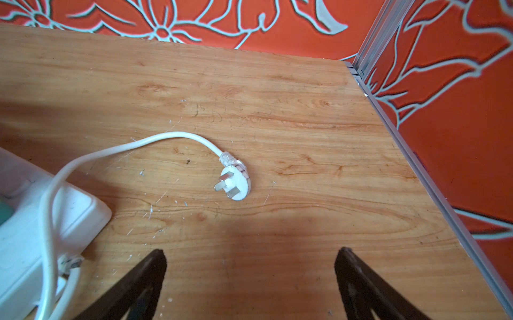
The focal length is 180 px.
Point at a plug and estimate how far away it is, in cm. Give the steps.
Location: (234, 182)
Edges: (221, 174), (250, 180)
Size in pixels = √((250 − 221)² + (180 − 174)²) = 30 px
Physical size ≈ 2.8 cm
Depth = focal length × physical size ÷ size in pixels = 180 × 2.8 ÷ 30 = 16.8 cm
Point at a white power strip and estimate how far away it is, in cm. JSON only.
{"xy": [82, 215], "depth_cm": 13.3}
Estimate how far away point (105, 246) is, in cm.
14.7
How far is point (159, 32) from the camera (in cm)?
38.7
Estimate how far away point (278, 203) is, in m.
0.186
